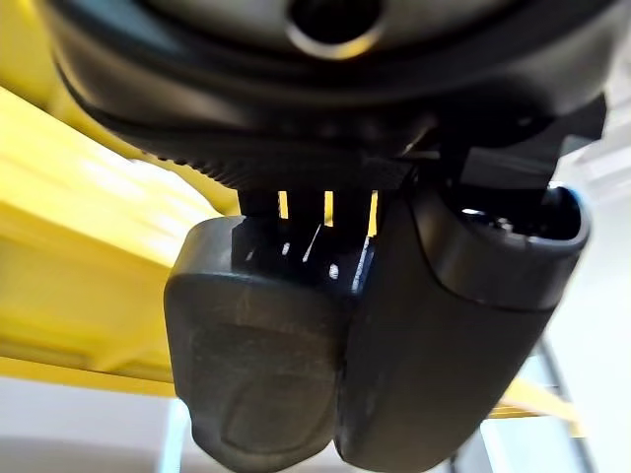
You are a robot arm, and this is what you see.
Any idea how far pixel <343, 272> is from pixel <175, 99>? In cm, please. 6.2 cm
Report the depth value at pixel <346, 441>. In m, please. 0.093 m
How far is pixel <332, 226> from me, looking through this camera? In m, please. 0.105 m
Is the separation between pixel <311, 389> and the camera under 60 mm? No
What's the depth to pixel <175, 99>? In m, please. 0.052 m
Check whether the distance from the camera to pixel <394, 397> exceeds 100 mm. No
